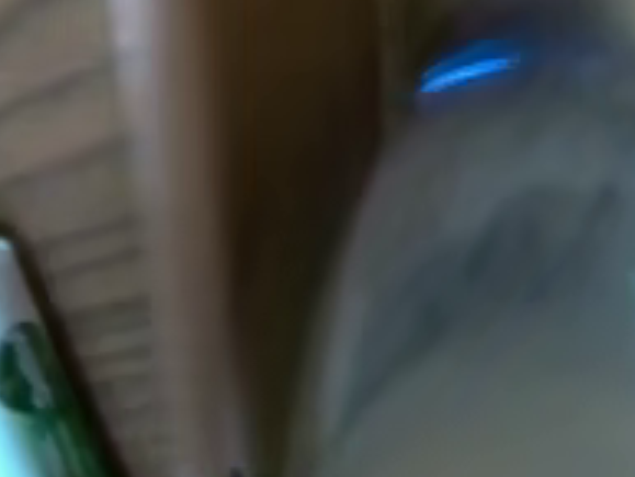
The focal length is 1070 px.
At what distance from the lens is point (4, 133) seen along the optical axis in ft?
0.718

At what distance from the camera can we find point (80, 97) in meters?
0.213

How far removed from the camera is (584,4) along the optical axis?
182mm

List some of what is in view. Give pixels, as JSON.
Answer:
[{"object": "bottle", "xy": [544, 356]}]

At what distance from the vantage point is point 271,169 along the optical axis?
13.6 centimetres

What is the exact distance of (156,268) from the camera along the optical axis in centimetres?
22.2

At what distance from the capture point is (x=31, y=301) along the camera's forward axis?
0.230 m

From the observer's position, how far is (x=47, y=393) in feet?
0.725
